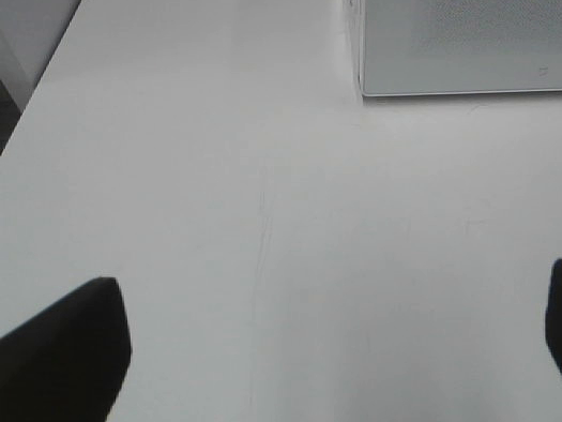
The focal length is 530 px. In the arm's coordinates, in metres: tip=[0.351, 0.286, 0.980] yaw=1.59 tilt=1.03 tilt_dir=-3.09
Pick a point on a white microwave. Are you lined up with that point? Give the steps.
White microwave: at (453, 17)
Where the gripper would land if lowered vertically: below the image
Offset right in the image ≈ 0.091 m
Offset up in the image ≈ 0.335 m
Image right, in the arm's axes = (cos(yaw), sin(yaw)) = (cos(1.59), sin(1.59)) = (-0.019, 1.000)
Image up, in the arm's axes = (-sin(yaw), cos(yaw)) = (-1.000, -0.019)
Move = offset right × image right + offset up × image up = 0.091 × (-0.019, 1.000) + 0.335 × (-1.000, -0.019) = (-0.337, 0.085) m
Target = tip + move = (0.351, 0.286) + (-0.337, 0.085) = (0.014, 0.371) m
Distance to move = √((-0.337)² + 0.085²) = 0.348 m
Lined up (within 0.02 m)? 0.348 ≥ 0.02, so no
